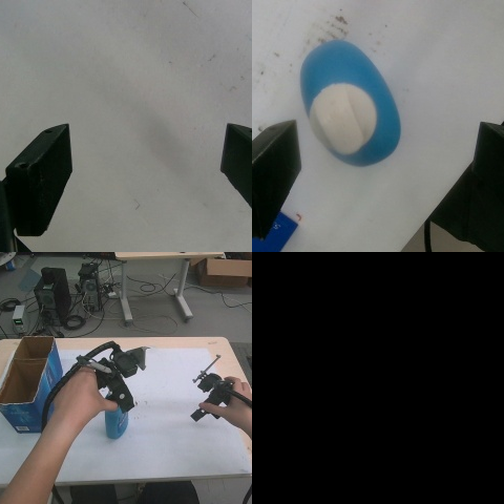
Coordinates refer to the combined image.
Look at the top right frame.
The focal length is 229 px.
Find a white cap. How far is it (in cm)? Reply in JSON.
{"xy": [343, 120], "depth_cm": 10.0}
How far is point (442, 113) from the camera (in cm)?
28.7
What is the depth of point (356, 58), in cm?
13.1
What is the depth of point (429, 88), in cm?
28.4
